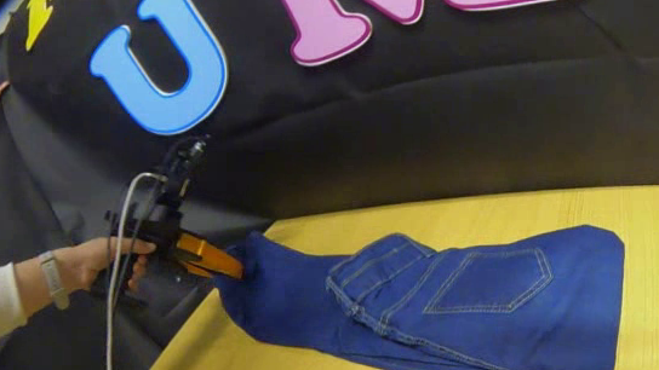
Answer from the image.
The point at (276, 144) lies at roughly 68 centimetres from the camera.
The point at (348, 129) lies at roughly 60 centimetres from the camera.
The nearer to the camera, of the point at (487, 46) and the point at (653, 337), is the point at (653, 337).
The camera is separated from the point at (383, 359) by 38 centimetres.
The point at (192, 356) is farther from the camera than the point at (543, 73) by 21 centimetres.
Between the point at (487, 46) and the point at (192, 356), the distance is 70 centimetres.
